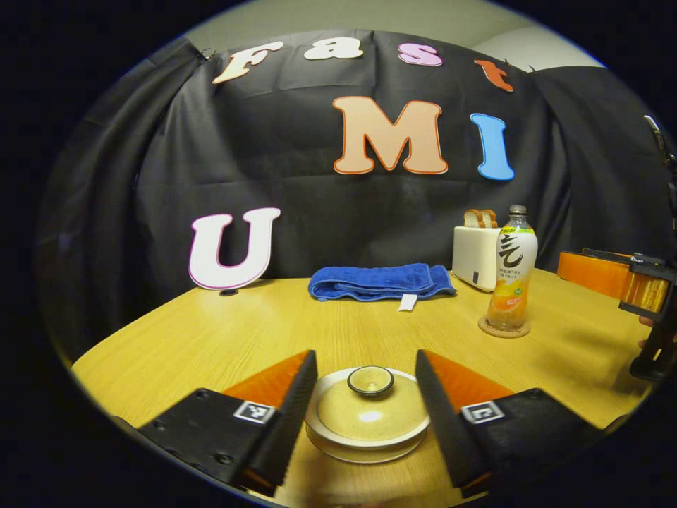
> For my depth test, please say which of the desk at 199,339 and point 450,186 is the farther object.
point 450,186
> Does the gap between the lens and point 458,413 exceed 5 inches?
no
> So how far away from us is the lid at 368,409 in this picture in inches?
4 inches
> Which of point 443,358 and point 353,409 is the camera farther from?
point 443,358
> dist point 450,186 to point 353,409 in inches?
28 inches
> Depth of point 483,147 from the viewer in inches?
22 inches
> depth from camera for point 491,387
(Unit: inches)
3 inches
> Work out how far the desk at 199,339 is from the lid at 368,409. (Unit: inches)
12 inches
